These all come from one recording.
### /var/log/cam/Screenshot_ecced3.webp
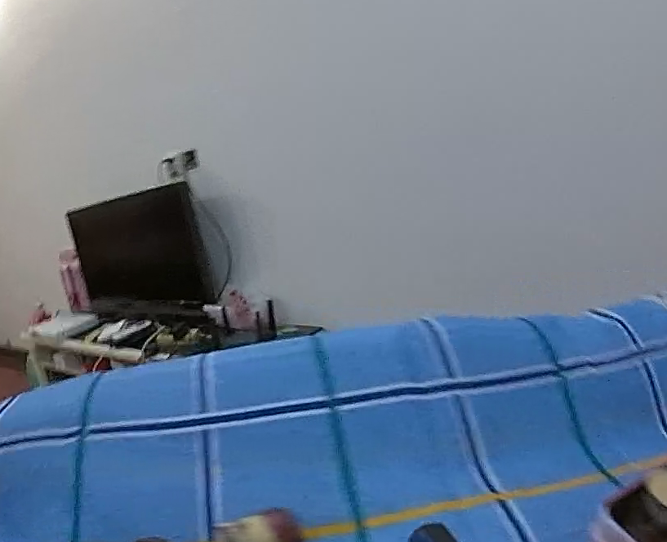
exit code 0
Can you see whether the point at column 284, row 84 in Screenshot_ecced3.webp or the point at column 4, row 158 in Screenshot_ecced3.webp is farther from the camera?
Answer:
The point at column 4, row 158 in Screenshot_ecced3.webp lies farther out.
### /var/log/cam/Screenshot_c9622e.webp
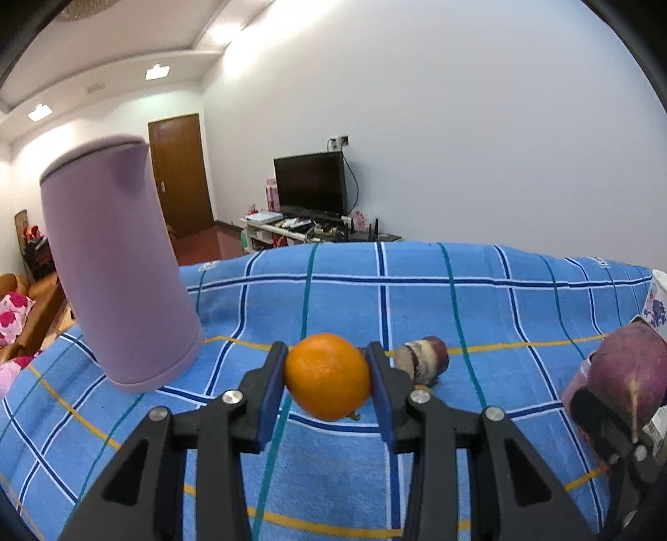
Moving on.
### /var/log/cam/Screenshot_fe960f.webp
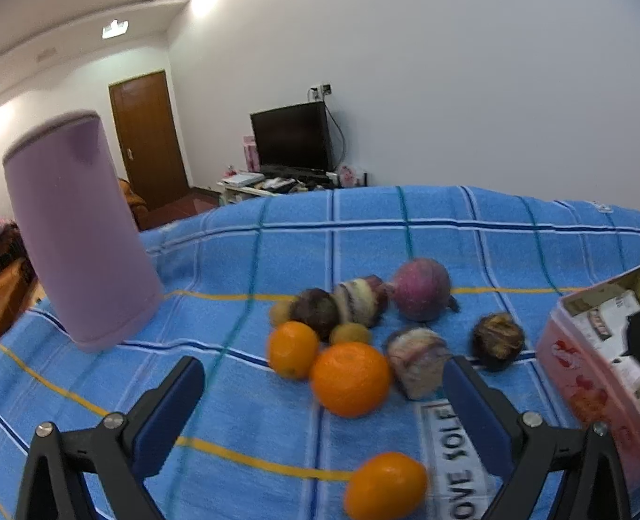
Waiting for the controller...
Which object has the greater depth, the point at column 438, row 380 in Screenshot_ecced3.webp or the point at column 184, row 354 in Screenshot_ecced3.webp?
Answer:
Probably the point at column 184, row 354 in Screenshot_ecced3.webp.
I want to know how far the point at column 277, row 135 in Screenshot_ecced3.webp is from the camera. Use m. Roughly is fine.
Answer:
Maybe 1.6 m.
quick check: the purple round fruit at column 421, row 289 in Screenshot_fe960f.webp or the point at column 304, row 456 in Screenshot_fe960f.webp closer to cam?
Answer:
Looks like the point at column 304, row 456 in Screenshot_fe960f.webp.
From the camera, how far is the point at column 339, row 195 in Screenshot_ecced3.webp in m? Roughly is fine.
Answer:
Approximately 1.5 m.
